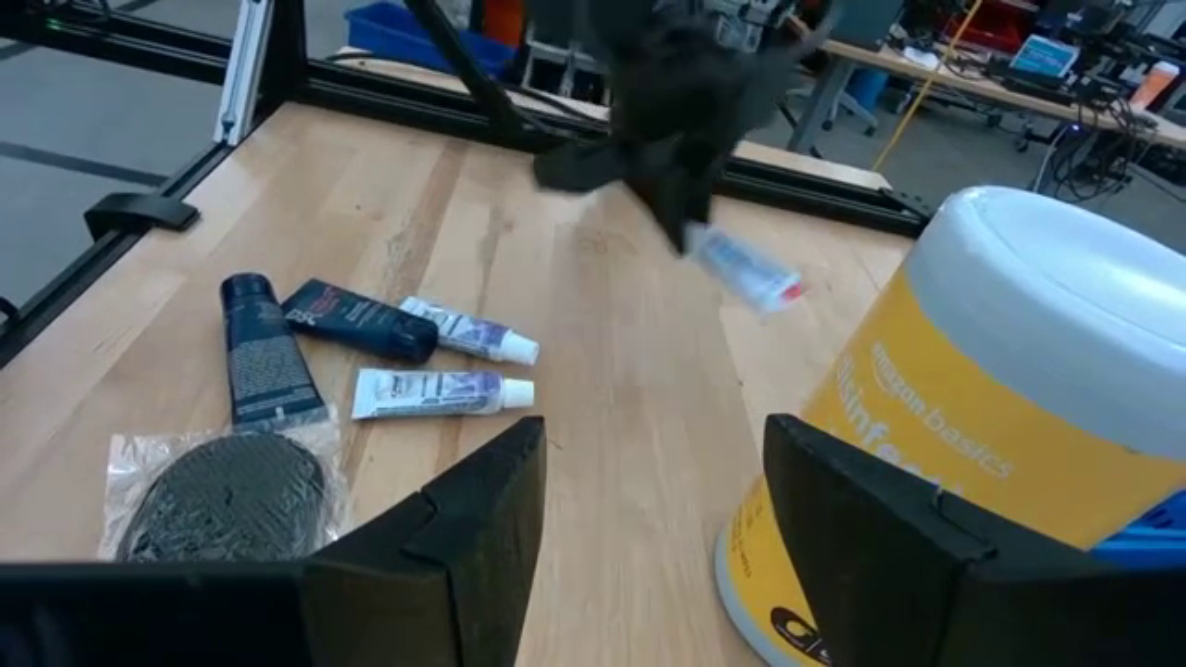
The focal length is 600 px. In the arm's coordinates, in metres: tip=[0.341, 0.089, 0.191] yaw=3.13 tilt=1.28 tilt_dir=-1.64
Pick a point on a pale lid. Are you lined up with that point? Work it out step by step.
Pale lid: pixel (1066, 306)
Going straight down, the gripper lands: below the picture
Offset right in the picture: about 0.114 m
Offset up in the picture: about 0.056 m
Picture right, in the arm's axes = (cos(yaw), sin(yaw)) = (cos(3.13), sin(3.13)) = (-1.000, 0.012)
Picture up, in the arm's axes = (-sin(yaw), cos(yaw)) = (-0.012, -1.000)
Move = offset right * picture right + offset up * picture up = 0.114 * (-1.000, 0.012) + 0.056 * (-0.012, -1.000) = (-0.115, -0.055) m
New position = tip + move = (0.341, 0.089) + (-0.115, -0.055) = (0.226, 0.034) m
Distance to move = sqrt((-0.115)^2 + (-0.055)^2) = 0.127 m
Lined up (within 0.02 m)? 0.127 >= 0.02, so no
